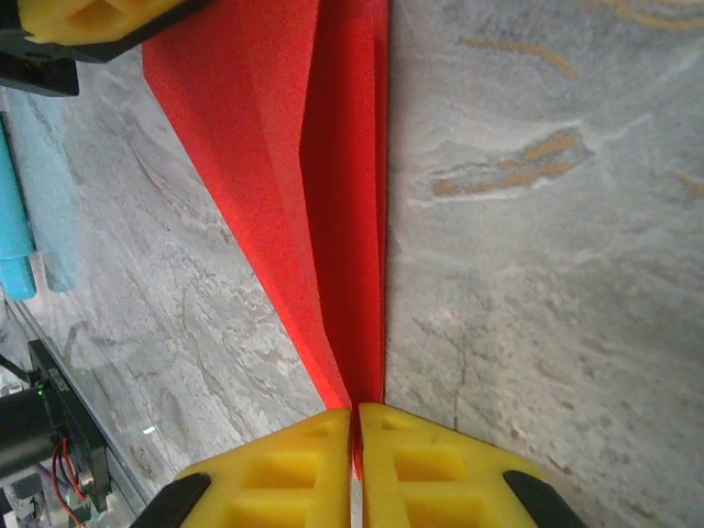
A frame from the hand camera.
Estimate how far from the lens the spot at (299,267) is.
4.0 inches
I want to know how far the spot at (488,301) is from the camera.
2.7 inches
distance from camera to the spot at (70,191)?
9.3 inches
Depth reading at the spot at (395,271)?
3.2 inches
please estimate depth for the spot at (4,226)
12.9 inches
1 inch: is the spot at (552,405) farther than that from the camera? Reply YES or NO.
YES
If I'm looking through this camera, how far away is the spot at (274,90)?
3.7 inches
